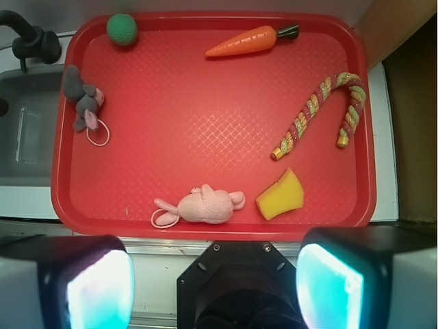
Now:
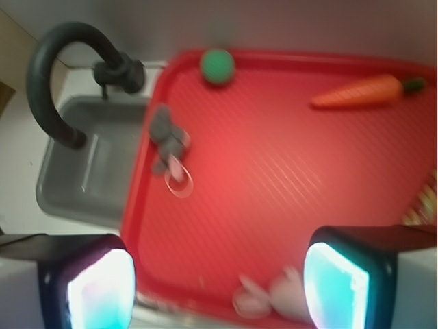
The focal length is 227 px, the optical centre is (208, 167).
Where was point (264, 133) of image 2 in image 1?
[168, 84]
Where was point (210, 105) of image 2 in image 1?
[120, 64]
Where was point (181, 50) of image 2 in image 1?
[89, 18]
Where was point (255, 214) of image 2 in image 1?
[166, 151]
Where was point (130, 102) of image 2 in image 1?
[48, 70]
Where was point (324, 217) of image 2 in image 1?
[221, 147]
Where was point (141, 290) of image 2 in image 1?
[75, 229]
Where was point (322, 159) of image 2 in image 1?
[216, 100]
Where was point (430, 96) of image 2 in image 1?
[305, 40]
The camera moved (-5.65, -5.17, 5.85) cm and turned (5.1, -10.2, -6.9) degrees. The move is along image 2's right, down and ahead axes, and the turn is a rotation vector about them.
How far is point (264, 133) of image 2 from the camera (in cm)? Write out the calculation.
Same point in image 1: (168, 84)
Lens distortion: small
Without the rotation = (168, 84) rotated by (-5.1, 10.2, 6.9) degrees = (218, 105)
Disparity in x = 218 − 264 = -46 px
Pixels from centre = 218 − 208 = 10 px
Depth = (focal length × move right − pixels from centre × move ahead) / disparity = (227 × (-5.65) − 10 × 5.85) / (-46) = (-1282.55 − 58.5) / (-46) = -1341.05 / (-46) = 29.2 cm
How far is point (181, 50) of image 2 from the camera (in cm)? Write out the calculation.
Same point in image 1: (89, 18)
Lens distortion: too large to triangulate
Depth by eye ≈ 32.3 cm
